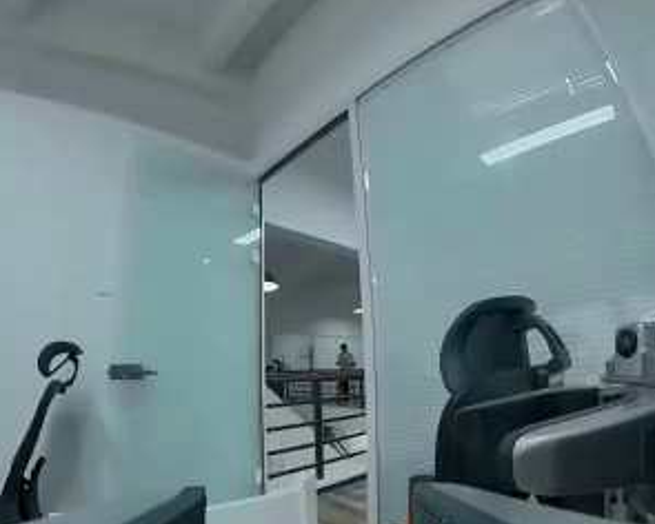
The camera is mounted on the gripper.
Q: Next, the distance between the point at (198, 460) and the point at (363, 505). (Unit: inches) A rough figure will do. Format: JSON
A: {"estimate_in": 50}
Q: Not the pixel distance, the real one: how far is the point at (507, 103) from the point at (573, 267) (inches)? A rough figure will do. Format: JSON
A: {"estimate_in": 26}
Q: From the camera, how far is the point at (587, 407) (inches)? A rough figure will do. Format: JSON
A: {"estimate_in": 6}
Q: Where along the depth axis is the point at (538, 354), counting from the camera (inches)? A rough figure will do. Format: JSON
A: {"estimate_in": 35}
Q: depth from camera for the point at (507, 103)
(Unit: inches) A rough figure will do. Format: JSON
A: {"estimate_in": 46}
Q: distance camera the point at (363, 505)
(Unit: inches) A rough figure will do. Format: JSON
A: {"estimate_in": 78}
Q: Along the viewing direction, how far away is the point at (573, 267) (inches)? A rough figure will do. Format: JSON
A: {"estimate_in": 35}
